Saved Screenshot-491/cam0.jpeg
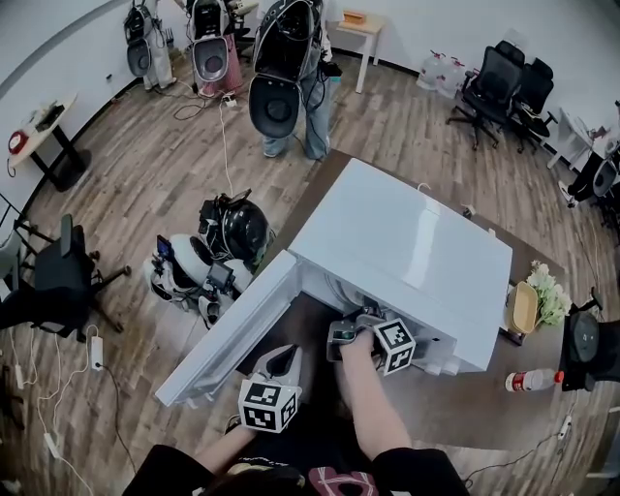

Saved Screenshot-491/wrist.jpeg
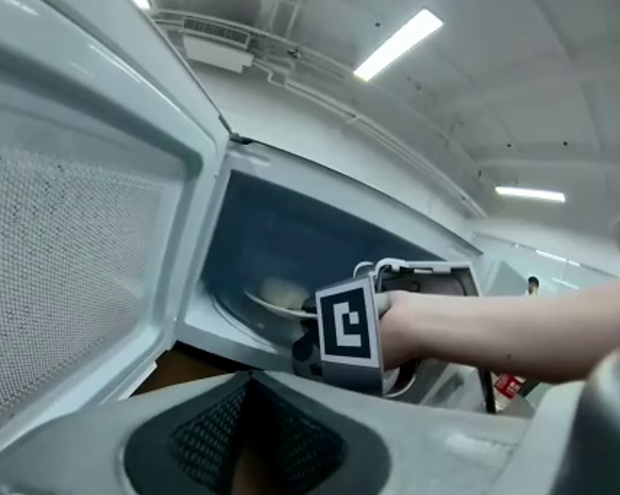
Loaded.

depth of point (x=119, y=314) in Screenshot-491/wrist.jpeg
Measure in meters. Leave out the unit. 0.11
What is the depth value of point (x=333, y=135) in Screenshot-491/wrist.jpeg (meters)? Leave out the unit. 3.51
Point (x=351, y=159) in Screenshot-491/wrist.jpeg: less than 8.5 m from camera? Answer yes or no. Yes
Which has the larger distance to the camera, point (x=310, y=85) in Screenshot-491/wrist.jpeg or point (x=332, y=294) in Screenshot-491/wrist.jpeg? point (x=310, y=85) in Screenshot-491/wrist.jpeg
